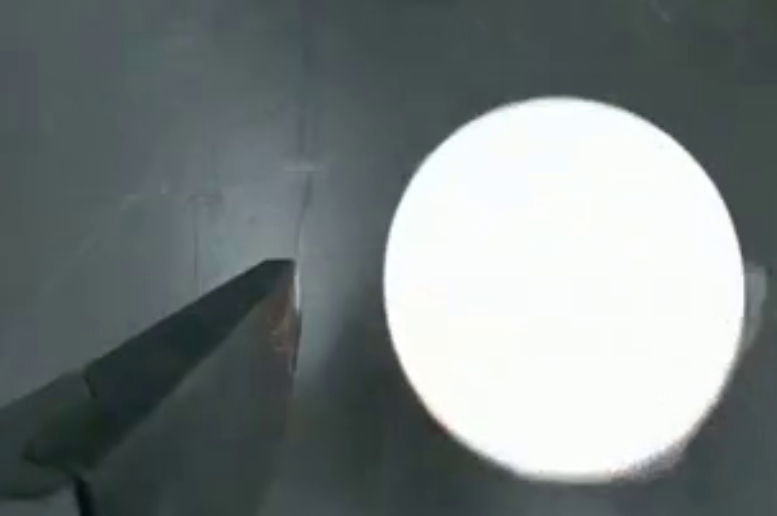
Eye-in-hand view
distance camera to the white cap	10.1 cm.
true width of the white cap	4.4 cm.
